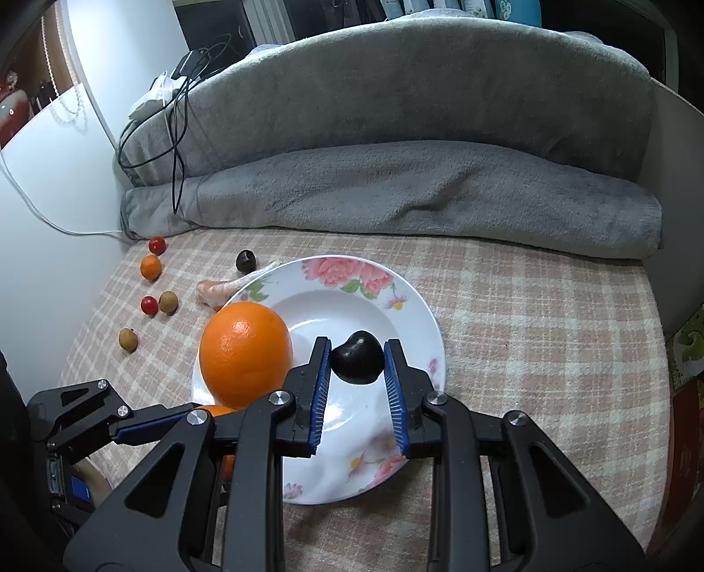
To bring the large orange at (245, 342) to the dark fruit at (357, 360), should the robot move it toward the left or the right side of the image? right
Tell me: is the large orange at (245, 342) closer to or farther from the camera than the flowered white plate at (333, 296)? closer
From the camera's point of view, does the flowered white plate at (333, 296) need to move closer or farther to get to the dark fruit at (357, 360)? closer
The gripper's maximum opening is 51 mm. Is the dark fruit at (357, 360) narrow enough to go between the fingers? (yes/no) yes
